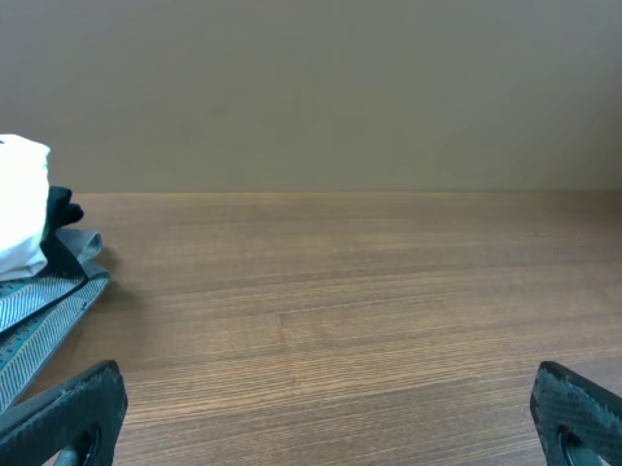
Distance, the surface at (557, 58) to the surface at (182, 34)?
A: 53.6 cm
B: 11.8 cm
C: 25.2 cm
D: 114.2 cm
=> A
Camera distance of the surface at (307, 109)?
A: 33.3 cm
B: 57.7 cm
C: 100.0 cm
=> B
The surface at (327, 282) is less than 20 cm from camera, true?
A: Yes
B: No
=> B
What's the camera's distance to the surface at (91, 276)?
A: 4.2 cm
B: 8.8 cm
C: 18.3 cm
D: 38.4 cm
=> D
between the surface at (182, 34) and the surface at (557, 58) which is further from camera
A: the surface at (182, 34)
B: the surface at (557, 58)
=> B
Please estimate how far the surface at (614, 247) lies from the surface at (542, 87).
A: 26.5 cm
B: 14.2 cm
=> A
